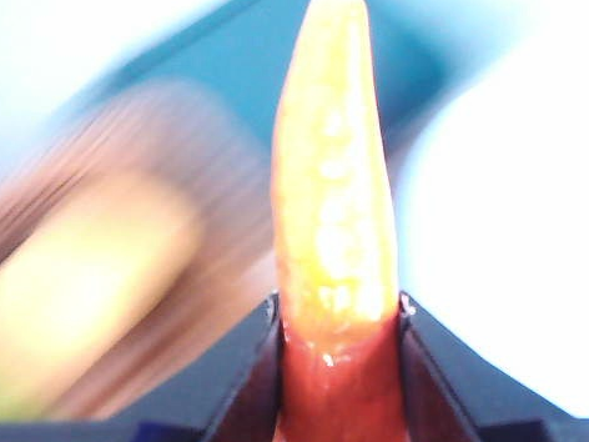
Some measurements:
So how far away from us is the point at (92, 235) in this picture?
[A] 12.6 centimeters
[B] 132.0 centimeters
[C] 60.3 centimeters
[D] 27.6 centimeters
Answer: [D] 27.6 centimeters
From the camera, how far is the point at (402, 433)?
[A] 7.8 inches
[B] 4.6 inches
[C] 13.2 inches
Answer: [B] 4.6 inches
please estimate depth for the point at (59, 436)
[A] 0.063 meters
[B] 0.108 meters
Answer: [A] 0.063 meters
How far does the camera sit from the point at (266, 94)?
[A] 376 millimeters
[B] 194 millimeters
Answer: [A] 376 millimeters
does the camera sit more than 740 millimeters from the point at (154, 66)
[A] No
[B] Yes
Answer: [A] No
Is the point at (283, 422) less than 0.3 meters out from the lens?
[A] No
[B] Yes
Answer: [B] Yes
